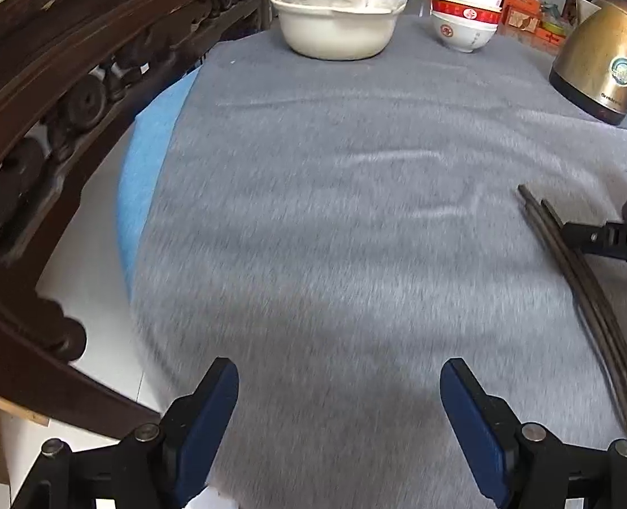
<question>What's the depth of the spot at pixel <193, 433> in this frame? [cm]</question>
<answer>7.4 centimeters</answer>
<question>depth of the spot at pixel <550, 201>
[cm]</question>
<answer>25.8 centimeters</answer>
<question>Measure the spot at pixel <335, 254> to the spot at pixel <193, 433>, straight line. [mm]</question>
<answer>160 millimeters</answer>
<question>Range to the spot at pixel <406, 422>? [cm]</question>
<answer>15.4 centimeters</answer>
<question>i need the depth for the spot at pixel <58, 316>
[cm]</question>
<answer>26.5 centimeters</answer>
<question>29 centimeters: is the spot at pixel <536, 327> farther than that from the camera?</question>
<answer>no</answer>
